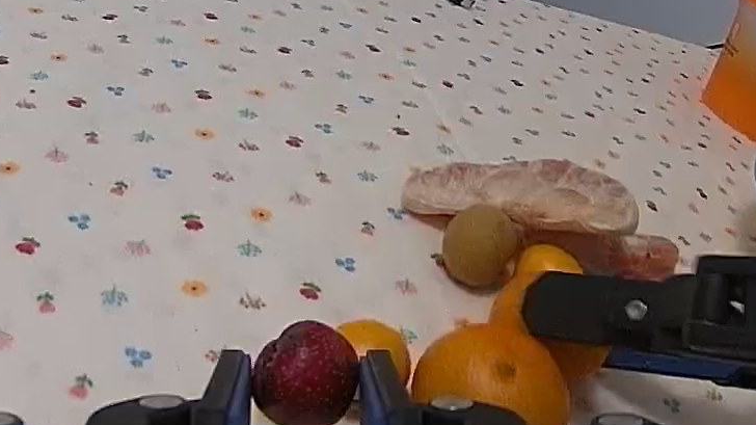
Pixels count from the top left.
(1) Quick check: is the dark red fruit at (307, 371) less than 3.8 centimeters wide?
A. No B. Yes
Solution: B
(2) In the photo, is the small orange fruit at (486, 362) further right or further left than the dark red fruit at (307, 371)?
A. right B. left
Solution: A
